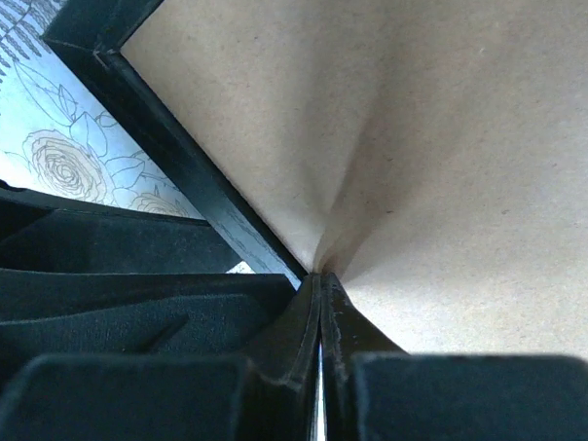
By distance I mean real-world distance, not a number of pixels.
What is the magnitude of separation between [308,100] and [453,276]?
7.3cm

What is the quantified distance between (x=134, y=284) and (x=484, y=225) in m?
0.098

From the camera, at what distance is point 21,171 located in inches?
7.27

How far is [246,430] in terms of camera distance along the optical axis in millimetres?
33

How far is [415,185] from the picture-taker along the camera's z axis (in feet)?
0.390

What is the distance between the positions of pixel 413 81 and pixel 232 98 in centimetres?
5.0

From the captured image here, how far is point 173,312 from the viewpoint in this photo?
0.113 metres

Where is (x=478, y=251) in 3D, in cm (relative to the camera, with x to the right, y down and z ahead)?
(5.7, 1.0, 12.5)

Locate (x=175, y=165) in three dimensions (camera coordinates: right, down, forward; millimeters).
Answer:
(-37, -17, 135)

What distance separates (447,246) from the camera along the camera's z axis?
12.8cm

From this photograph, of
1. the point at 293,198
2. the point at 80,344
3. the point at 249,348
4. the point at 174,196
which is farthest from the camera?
the point at 174,196

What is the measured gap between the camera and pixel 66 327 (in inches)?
4.06

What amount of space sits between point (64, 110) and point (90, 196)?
3.8 centimetres

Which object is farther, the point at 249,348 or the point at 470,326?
the point at 470,326

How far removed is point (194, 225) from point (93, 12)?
69mm

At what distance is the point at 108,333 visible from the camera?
0.108 meters

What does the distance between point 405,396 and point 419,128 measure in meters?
0.090

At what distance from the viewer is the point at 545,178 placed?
0.106 meters

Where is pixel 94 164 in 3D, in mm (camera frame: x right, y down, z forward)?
(-76, -22, 168)

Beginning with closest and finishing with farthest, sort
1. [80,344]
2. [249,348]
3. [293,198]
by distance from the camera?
[249,348] → [80,344] → [293,198]

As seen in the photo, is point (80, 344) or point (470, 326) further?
point (470, 326)

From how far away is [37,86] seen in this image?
15.4 cm
